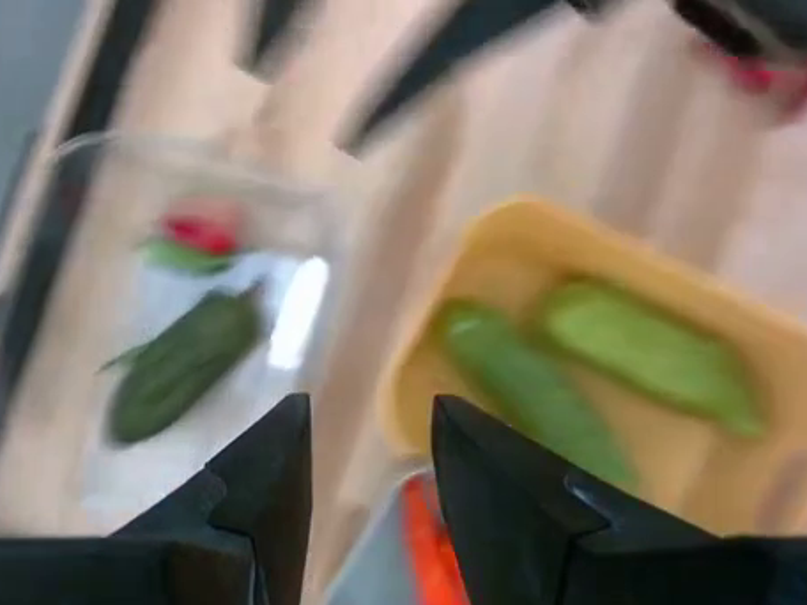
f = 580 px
<question>How far ahead of the fingertips, along the gripper's axis, is the cucumber basket at 793,382? [cm]</question>
<answer>17.1</answer>
<question>Where does the cucumber basket at 793,382 sit, left or right, with respect to the gripper?</question>
<answer>right</answer>
